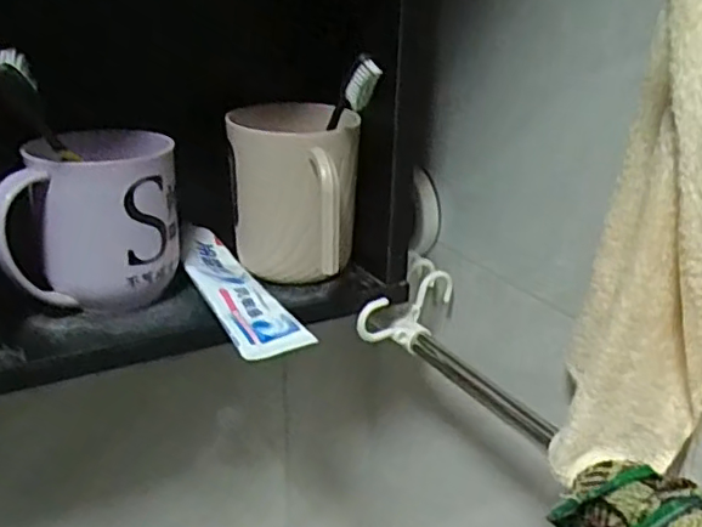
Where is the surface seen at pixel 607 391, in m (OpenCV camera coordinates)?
(0.125, 0.062, 0.356)

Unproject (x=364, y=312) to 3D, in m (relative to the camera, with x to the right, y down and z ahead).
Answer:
(0.009, 0.032, 0.483)

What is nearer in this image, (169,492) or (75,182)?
(75,182)

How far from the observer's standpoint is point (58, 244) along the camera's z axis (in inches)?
16.51

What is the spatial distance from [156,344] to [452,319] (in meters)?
0.233

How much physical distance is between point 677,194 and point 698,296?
0.045 meters

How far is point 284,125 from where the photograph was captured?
50.4 cm

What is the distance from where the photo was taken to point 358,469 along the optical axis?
2.361 ft

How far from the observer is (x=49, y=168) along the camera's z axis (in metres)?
0.395

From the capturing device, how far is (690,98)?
294mm

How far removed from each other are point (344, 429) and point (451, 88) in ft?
1.114

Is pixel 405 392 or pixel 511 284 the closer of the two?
pixel 511 284

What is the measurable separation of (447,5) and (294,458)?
0.412 meters

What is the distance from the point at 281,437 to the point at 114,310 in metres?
0.269

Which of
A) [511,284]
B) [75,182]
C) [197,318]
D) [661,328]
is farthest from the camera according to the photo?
[511,284]

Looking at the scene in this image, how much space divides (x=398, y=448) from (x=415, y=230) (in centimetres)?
26.9

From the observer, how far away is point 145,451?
625mm

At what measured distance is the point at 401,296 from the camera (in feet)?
1.621

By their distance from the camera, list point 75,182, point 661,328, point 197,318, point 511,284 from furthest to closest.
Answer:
point 511,284, point 197,318, point 75,182, point 661,328

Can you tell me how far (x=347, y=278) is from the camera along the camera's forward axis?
1.656ft

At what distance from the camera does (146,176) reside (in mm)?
415

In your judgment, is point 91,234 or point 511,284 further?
point 511,284

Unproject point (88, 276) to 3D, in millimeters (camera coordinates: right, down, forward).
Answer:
(-151, 7, 422)
